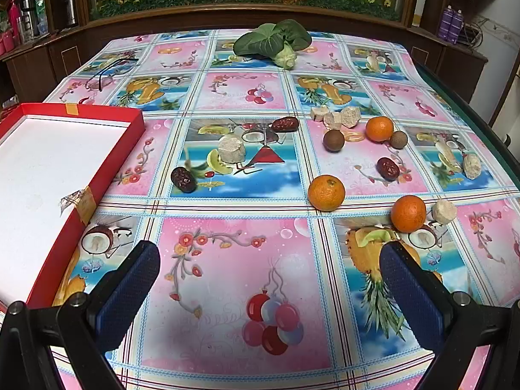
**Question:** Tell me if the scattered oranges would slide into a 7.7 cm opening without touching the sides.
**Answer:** yes

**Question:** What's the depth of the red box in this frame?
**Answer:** about 28.2 cm

